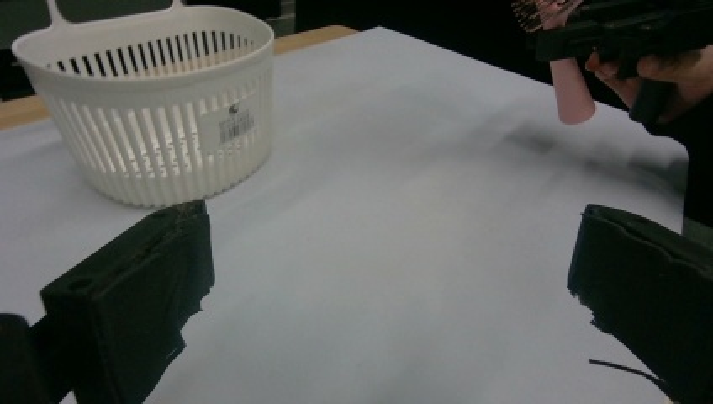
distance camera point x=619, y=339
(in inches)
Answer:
3.0 inches
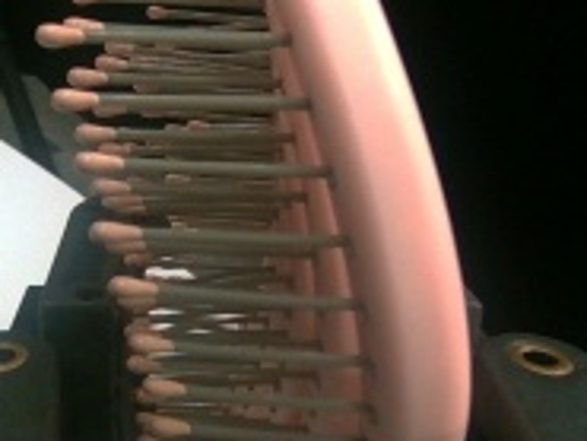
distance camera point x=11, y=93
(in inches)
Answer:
55.3 inches
